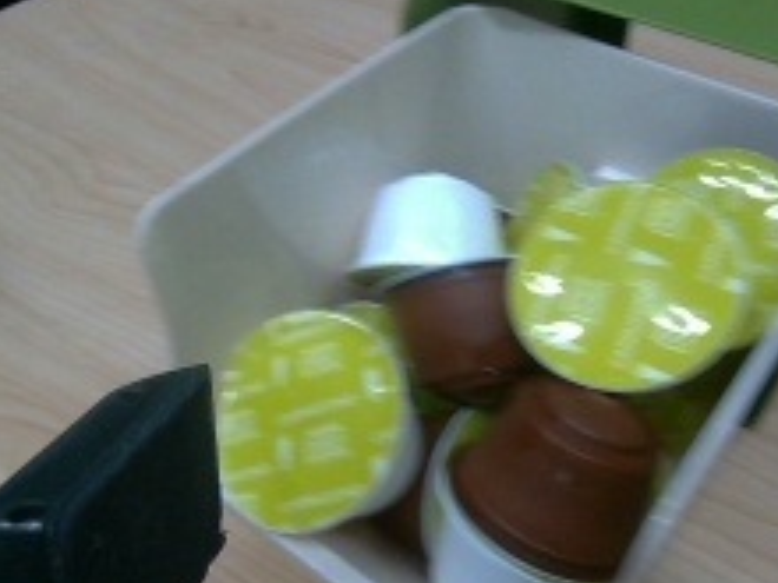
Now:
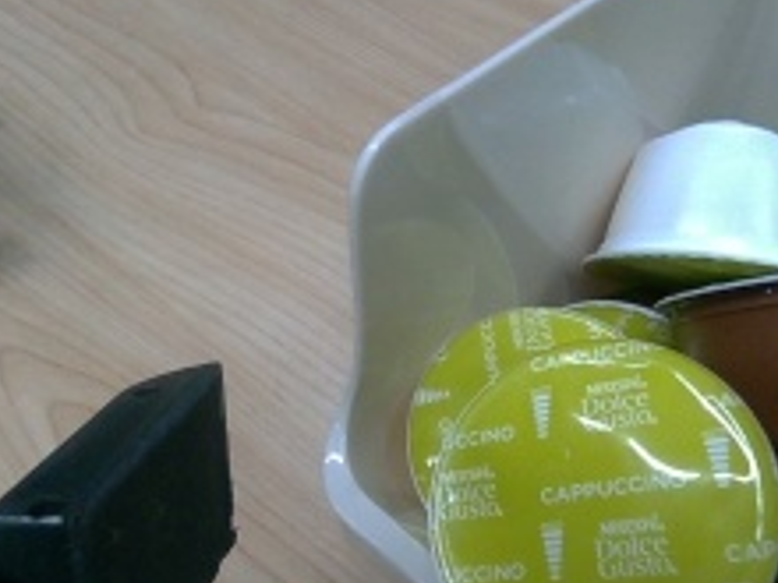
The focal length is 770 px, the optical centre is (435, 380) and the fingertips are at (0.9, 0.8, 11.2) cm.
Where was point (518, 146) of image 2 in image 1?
[287, 193]
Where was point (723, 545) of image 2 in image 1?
[370, 433]
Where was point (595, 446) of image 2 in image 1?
[309, 385]
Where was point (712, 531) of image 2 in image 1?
[366, 425]
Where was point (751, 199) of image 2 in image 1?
[444, 225]
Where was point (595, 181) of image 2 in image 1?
[349, 219]
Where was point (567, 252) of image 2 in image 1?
[335, 270]
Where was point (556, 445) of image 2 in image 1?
[288, 388]
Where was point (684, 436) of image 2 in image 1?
[355, 372]
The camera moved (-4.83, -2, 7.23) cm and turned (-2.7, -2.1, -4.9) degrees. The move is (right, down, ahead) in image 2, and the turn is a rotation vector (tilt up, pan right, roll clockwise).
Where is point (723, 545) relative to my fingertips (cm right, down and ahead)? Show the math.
Match in image 1: (370, 433)
Lens distortion: small
With the camera's turn undone = (370, 433) rotated by (2.7, 2.1, 4.9) degrees = (396, 392)
Disparity in x = 396 - 723 = -327 px
Pixels from centre = 396 - 435 = -39 px
Depth = (focal length * move right - pixels from centre * move ahead) / disparity = (770 * (-4.83) - (-39) * 7.23) / (-327) = (-3719.1 - (-281.97)) / (-327) = -3437.13 / (-327) = 10.5 cm
Right of the camera = (x - centre x) * depth / focal length = (723 - 435) * 10.5 / 770 = 3.9 cm
Down from the camera = (y - centre y) * depth / focal length = (545 - 380) * 10.5 / 770 = 2.2 cm
From the fingertips = (right, down, depth) - fingertips = (3.9, 2.2, 10.5) - (0.9, 0.8, 11.2) = (3.0, 1.4, -0.7) cm
Is that point where the fingertips would close? maybe
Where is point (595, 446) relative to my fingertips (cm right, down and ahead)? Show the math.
Match in image 1: (309, 385)
Lens distortion: small
With the camera's turn undone = (309, 385) rotated by (2.7, 2.1, 4.9) degrees = (339, 339)
Disparity in x = 339 - 595 = -256 px
Pixels from centre = 339 - 435 = -96 px
Depth = (focal length * move right - pixels from centre * move ahead) / disparity = (770 * (-4.83) - (-96) * 7.23) / (-256) = (-3719.1 - (-694.08)) / (-256) = -3025.02 / (-256) = 11.8 cm
Right of the camera = (x - centre x) * depth / focal length = (595 - 435) * 11.8 / 770 = 2.5 cm
Down from the camera = (y - centre y) * depth / focal length = (446 - 380) * 11.8 / 770 = 1.0 cm
From the fingertips = (right, down, depth) - fingertips = (2.5, 1.0, 11.8) - (0.9, 0.8, 11.2) = (1.6, 0.2, 0.6) cm
Is that point where the fingertips would close? yes
